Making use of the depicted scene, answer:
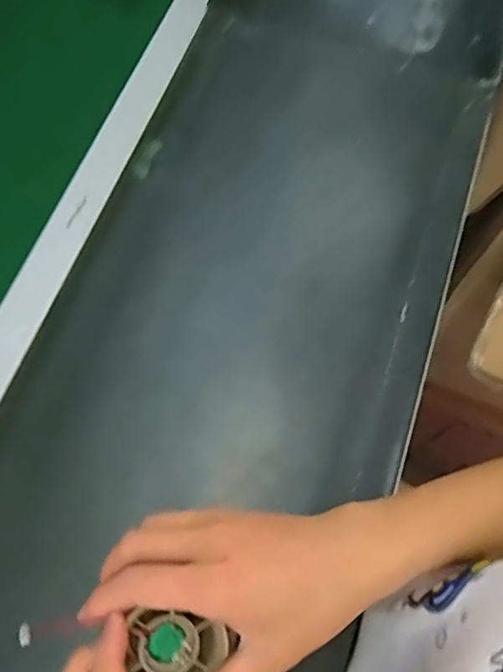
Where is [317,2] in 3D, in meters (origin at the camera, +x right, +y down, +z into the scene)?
(0.065, -0.346, 0.592)

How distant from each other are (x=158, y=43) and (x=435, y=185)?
0.310 metres

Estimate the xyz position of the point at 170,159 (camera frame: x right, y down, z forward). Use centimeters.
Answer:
(-7.8, -16.3, 49.9)

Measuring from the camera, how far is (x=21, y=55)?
2.216 ft

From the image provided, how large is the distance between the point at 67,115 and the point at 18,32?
10.6 cm

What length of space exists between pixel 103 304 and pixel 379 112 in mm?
326

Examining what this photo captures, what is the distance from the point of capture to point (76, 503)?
39.6cm

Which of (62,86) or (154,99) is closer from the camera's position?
(154,99)

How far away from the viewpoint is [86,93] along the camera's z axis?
70.9 centimetres

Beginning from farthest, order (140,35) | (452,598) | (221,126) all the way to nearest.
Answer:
(140,35) > (221,126) > (452,598)

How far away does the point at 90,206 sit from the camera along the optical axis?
465 mm

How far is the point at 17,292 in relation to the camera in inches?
17.13

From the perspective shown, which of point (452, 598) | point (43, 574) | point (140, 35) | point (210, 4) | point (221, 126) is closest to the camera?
point (452, 598)

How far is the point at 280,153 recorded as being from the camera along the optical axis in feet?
1.681

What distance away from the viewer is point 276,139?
517 millimetres

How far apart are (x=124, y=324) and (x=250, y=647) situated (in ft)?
0.913

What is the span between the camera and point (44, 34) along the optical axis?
2.225 ft

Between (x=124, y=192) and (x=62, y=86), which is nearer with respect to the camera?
(x=124, y=192)

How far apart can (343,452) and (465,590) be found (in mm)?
145

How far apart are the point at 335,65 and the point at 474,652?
1.729 feet

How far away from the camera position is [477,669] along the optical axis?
0.215 metres

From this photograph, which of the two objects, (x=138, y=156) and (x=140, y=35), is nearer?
(x=138, y=156)

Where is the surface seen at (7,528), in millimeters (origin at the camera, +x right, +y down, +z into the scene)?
(-186, 147, 371)
